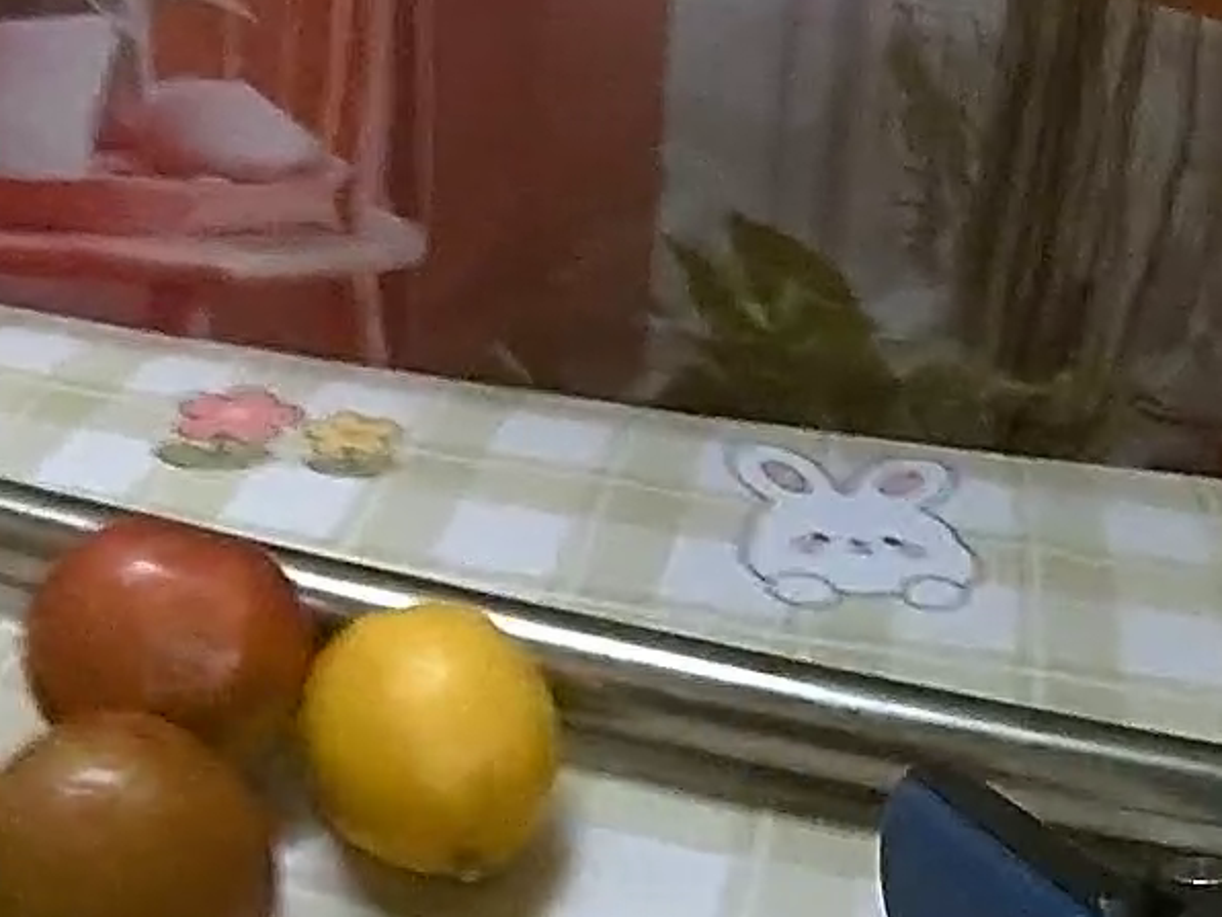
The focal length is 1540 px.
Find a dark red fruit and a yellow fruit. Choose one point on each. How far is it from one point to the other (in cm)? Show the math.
Dark red fruit: at (167, 634), depth ≈ 33.8 cm
Yellow fruit: at (429, 735), depth ≈ 32.2 cm
Offset in the image plane ≈ 6.2 cm
Depth offset = 33.8 - 32.2 = 1.6 cm
Straight-line distance = sqrt(offset in the image plane^2 + depth offset^2) = sqrt(6.2^2 + 1.6^2) = 6.4 cm
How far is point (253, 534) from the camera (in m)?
0.459
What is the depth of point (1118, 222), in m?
0.644
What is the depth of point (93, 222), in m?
0.769
